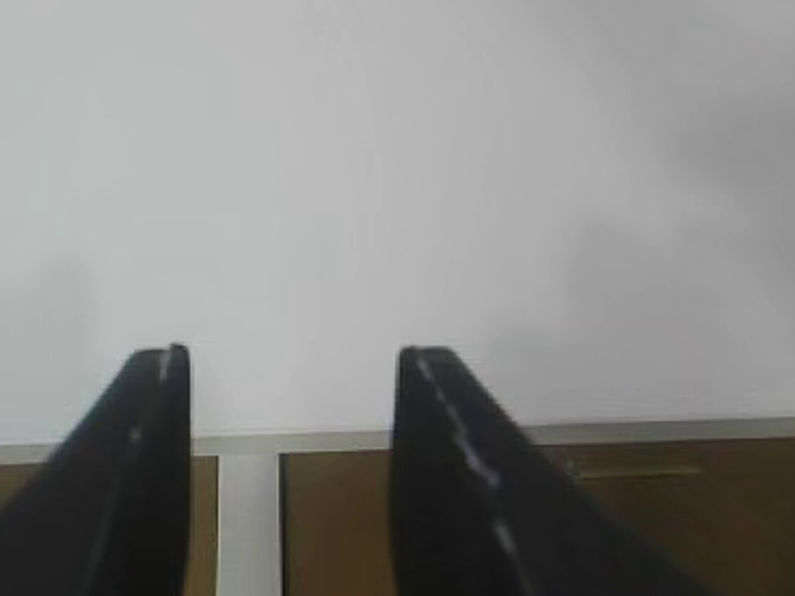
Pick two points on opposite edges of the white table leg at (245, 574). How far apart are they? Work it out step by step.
Physical size ≈ 6.0 cm
Endpoints: (219, 574), (279, 574)
Apparent size = 279 − 219 = 60 px
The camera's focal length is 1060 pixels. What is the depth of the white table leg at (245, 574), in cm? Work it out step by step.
Depth = focal length × physical size / apparent size = 1060 × 6.0 / 60 = 106.0 cm
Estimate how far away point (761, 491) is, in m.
1.076
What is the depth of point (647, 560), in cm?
7.7
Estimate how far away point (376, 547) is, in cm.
106.7
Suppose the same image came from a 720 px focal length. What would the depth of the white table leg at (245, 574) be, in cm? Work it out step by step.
Depth = focal length × physical size / apparent size = 720 × 6.0 / 60 = 72.0 cm
